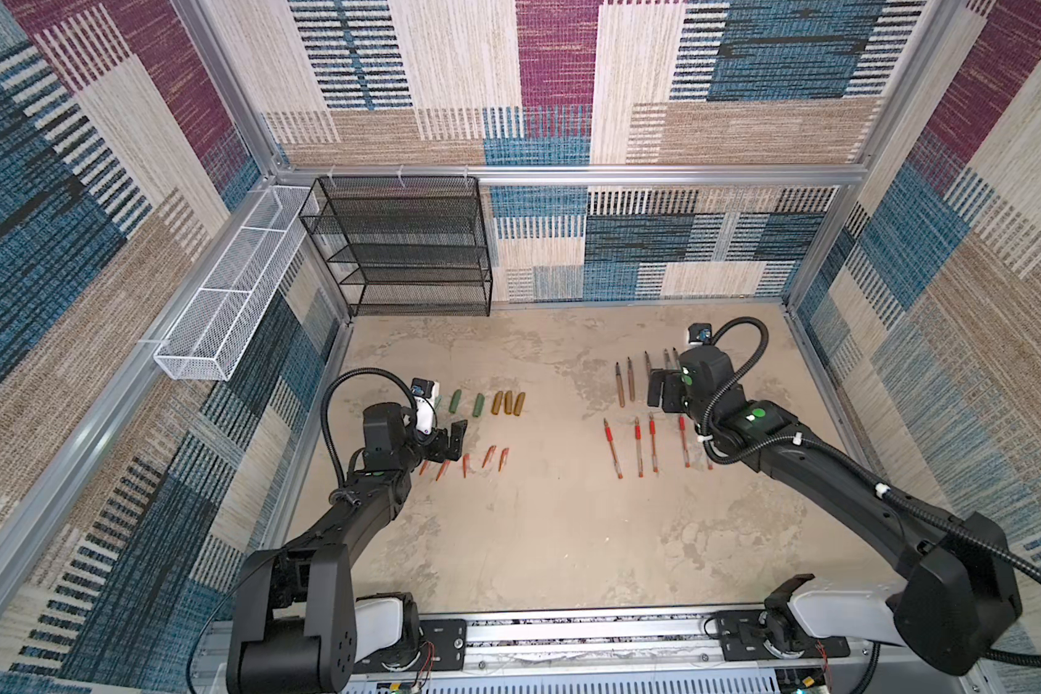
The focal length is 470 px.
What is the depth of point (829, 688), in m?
0.705
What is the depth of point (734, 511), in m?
0.886
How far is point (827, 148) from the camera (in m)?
0.945
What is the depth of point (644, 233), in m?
1.108
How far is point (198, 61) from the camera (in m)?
0.766
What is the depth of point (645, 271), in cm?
119.9
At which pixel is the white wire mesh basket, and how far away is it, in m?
(208, 337), 0.719 m
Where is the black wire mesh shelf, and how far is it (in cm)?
(397, 246), 111.3 cm
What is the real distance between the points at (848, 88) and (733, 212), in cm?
29.7
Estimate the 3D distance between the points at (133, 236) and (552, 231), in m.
0.748
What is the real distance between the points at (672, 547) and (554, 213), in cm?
73.5
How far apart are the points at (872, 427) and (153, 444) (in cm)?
127.7
